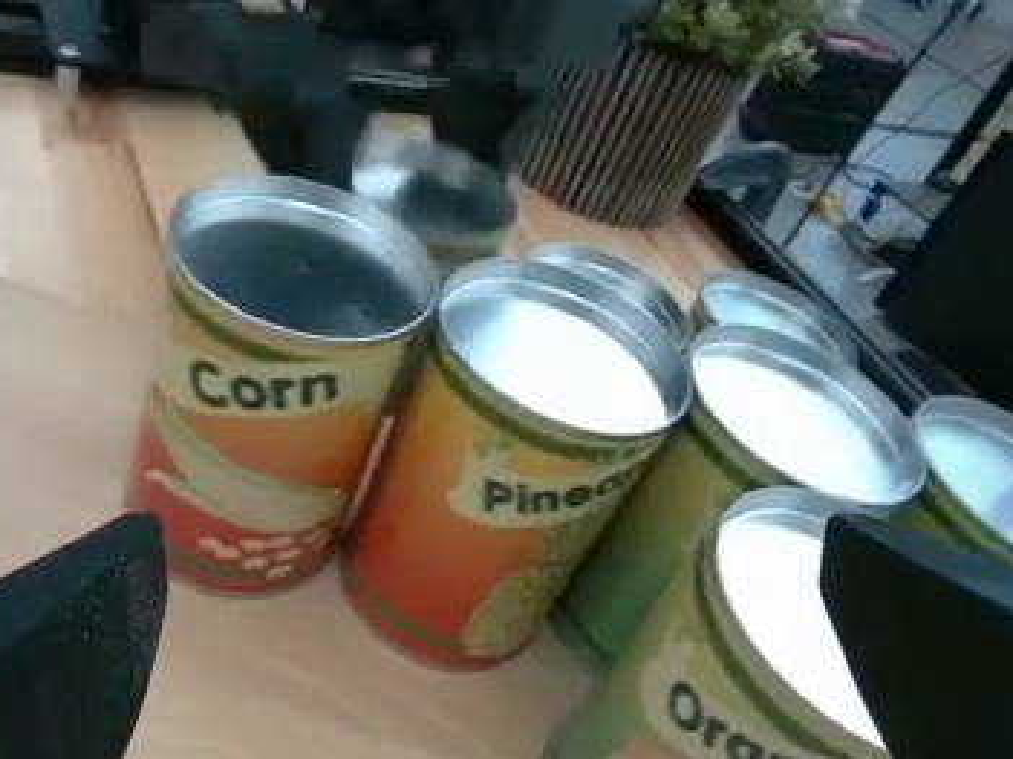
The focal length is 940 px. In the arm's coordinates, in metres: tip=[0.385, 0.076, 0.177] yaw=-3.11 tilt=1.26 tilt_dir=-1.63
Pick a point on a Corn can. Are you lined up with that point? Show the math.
Corn can: at (281, 396)
Where the gripper would land, going straight down: below the picture
Error right in the picture ≈ -0.026 m
Error up in the picture ≈ 0.095 m
Picture right, in the arm's axes = (cos(yaw), sin(yaw)) = (cos(-3.11), sin(-3.11)) = (-1.000, -0.032)
Picture up, in the arm's axes = (-sin(yaw), cos(yaw)) = (0.032, -1.000)
Move = error right × picture right + error up × picture up = -0.026 × (-1.000, -0.032) + 0.095 × (0.032, -1.000) = (0.029, -0.094) m
Target = tip + move = (0.385, 0.076) + (0.029, -0.094) = (0.414, -0.018) m
Distance to move = √(0.029² + (-0.094)²) = 0.098 m
Lined up (within 0.02 m)? 0.098 ≥ 0.02, so no
